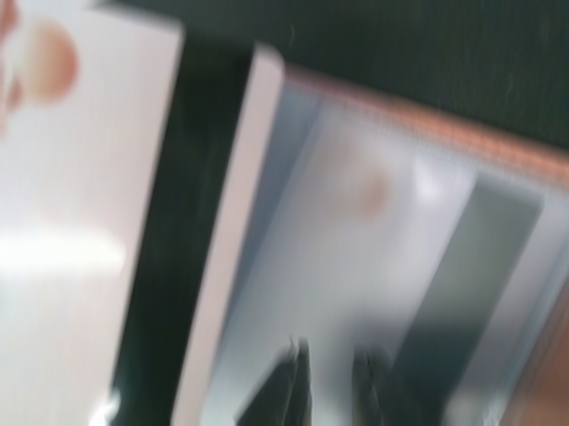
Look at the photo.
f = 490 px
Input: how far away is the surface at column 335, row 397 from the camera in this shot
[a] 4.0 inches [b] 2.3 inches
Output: a
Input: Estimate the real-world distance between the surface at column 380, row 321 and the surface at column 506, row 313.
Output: 0.9 inches.
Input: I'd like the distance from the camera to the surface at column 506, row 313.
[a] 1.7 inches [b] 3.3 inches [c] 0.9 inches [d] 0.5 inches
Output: b
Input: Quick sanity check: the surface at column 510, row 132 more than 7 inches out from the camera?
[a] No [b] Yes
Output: a
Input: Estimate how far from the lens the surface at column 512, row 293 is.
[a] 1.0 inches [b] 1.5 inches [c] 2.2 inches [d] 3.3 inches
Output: d
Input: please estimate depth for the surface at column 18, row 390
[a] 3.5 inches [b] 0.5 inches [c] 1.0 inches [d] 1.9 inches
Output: a
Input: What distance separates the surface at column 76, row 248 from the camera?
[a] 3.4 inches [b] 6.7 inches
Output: a
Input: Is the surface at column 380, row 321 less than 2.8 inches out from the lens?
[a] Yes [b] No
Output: b
